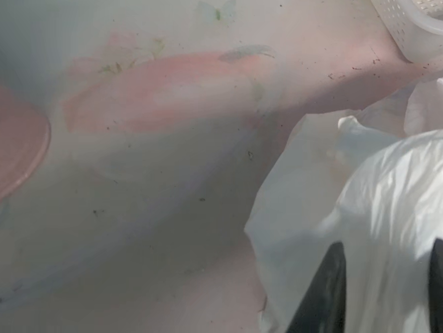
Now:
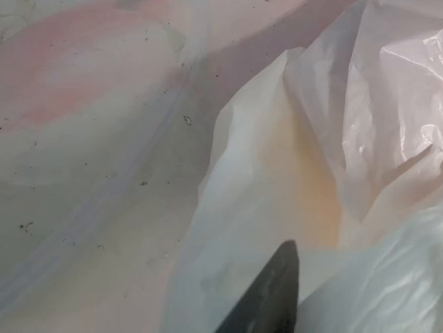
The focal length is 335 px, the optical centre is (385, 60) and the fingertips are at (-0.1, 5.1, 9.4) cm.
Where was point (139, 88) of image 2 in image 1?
[220, 122]
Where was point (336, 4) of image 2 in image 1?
[383, 90]
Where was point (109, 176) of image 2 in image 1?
[176, 186]
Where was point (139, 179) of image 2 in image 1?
[199, 194]
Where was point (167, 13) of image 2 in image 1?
[256, 71]
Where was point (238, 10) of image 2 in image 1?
[308, 80]
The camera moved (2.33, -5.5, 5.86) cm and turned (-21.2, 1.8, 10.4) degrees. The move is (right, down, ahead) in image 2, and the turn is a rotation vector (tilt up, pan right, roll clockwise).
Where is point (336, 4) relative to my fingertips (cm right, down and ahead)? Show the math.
Same point in image 1: (383, 90)
Lens distortion: small, but non-square pixels can throw off triangulation
Depth ≈ 29.6 cm
Right of the camera ≈ -4.3 cm
Down from the camera ≈ -4.6 cm
Offset = (right, down, depth) - fingertips = (-4.3, -4.6, 29.6) - (-0.1, 5.1, 9.4) = (-4.2, -9.7, 20.2) cm
Would closing now pinch that exact spot? no
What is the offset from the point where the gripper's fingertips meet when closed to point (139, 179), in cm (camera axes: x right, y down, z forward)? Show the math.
Same point in image 1: (199, 194)
Lens distortion: small
Corrected for the turn = (199, 194) rotated by (21.2, -1.8, -10.4) degrees = (217, 94)
Shift in y = 94 - 179 = -85 px
Pixels from centre = 94 - 60 = 34 px
Depth = (focal length · move down - pixels from centre · move ahead) / shift = (335 · (-5.5) - 34 · 5.86) / (-85) = (-1842.5 - 199.24) / (-85) = -2041.74 / (-85) = 24.0 cm
Right of the camera ≈ -17.5 cm
Down from the camera ≈ 7.8 cm
Offset = (right, down, depth) - fingertips = (-17.5, 7.8, 24.0) - (-0.1, 5.1, 9.4) = (-17.4, 2.7, 14.6) cm
Would closing now pinch that exact spot? no
